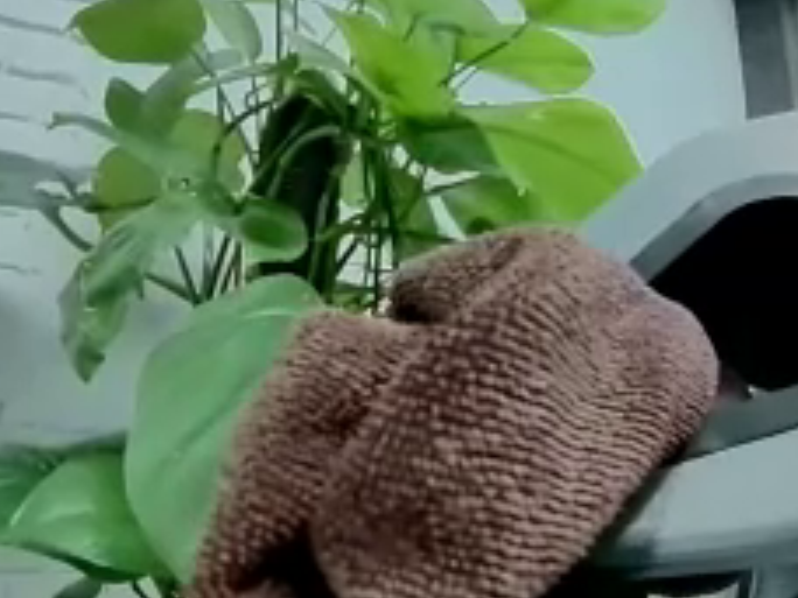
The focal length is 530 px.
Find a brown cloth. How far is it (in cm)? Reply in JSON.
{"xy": [425, 463], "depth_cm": 6.2}
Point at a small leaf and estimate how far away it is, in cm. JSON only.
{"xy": [152, 26], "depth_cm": 37.9}
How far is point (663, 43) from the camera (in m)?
1.581
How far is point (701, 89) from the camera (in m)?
1.753
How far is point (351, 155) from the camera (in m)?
0.454
